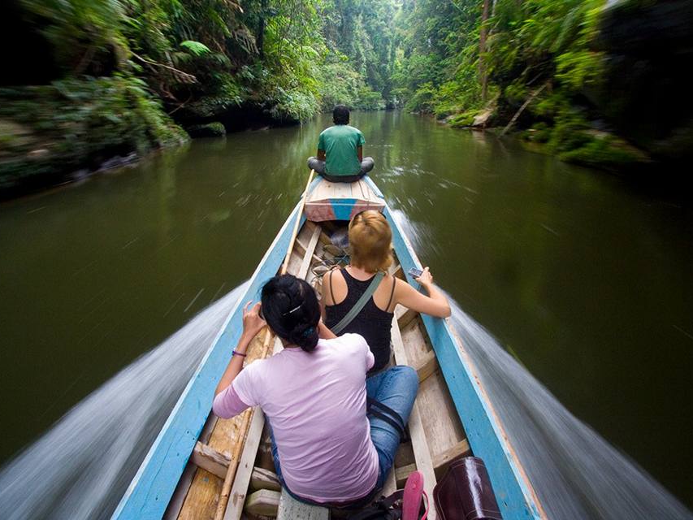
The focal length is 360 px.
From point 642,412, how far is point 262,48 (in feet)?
53.0

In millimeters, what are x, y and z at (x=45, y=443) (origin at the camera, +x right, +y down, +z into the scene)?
(-1653, 1009, 1980)

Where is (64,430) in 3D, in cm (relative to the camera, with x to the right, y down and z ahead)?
(-161, 97, 206)

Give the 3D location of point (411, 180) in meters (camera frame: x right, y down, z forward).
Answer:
(1.45, -1.76, 7.87)

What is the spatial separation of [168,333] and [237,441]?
1.60m

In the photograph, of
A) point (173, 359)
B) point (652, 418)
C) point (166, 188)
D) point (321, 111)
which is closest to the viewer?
point (652, 418)

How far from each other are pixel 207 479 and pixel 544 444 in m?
1.84

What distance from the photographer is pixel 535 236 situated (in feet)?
15.3

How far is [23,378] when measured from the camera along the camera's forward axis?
2.32m

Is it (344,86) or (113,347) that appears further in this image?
(344,86)

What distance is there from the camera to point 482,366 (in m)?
2.62

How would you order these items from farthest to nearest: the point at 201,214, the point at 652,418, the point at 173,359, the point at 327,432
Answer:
1. the point at 201,214
2. the point at 173,359
3. the point at 652,418
4. the point at 327,432

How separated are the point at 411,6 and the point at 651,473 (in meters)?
57.1

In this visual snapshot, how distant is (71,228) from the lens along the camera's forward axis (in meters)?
4.53

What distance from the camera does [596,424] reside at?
6.88 feet

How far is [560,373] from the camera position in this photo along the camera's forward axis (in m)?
2.49

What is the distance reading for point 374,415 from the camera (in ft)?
4.79

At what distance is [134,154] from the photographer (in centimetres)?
808

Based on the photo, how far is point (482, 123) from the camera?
14.4 m

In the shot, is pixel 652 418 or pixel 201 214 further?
pixel 201 214

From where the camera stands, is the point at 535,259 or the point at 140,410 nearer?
the point at 140,410

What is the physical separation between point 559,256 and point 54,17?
780cm

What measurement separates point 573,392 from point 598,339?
2.34 ft
